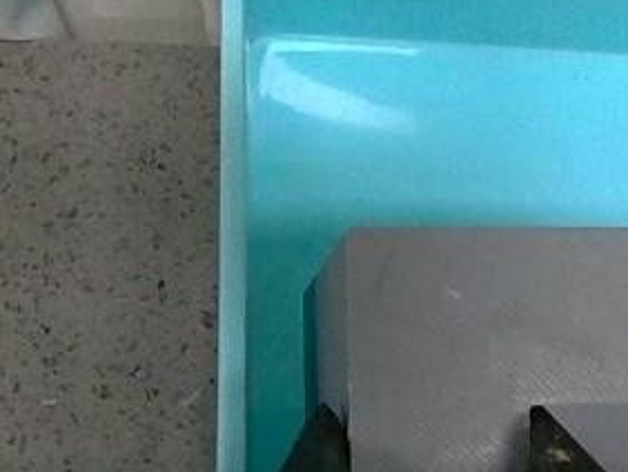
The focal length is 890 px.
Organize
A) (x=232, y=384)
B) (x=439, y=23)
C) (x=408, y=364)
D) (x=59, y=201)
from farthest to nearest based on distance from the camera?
(x=439, y=23) → (x=59, y=201) → (x=232, y=384) → (x=408, y=364)

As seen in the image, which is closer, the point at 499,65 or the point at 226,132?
the point at 226,132

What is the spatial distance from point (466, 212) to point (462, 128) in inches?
1.08

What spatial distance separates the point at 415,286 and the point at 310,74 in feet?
0.592

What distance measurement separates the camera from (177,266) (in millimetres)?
242

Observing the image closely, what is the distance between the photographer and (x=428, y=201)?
25.8cm

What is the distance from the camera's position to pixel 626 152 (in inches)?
10.81

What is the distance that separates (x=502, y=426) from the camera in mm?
93

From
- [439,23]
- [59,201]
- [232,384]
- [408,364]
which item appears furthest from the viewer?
[439,23]

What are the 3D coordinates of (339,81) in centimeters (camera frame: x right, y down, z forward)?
(0.8, -4.6, 26.8)

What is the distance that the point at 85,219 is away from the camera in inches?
9.63

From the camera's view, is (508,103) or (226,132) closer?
(226,132)

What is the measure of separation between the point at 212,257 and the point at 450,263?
6.05 inches

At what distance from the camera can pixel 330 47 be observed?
27.1 cm

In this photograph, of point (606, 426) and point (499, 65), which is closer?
point (606, 426)

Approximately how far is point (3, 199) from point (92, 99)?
0.129ft

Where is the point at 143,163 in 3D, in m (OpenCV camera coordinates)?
(-0.048, -0.020, 0.253)

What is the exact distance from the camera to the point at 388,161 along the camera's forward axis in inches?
10.27

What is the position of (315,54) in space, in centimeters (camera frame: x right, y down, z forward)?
(0.0, -5.4, 27.0)

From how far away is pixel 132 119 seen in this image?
0.849 ft

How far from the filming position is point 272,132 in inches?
10.20

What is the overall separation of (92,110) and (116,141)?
12 mm
